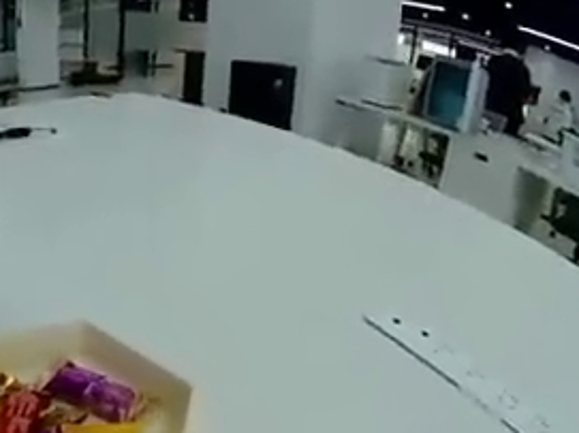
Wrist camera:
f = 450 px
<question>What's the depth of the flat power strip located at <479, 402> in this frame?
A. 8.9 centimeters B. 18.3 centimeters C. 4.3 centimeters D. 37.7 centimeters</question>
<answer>D. 37.7 centimeters</answer>
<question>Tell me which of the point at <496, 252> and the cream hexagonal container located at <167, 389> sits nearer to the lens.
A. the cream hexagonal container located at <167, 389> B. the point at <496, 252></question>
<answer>A. the cream hexagonal container located at <167, 389></answer>
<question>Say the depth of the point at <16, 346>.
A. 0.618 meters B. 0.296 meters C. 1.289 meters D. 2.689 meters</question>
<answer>B. 0.296 meters</answer>
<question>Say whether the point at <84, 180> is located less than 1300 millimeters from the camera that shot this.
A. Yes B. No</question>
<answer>A. Yes</answer>
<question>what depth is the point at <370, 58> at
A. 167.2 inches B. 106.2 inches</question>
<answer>B. 106.2 inches</answer>
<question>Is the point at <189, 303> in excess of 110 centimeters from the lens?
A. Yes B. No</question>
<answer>B. No</answer>
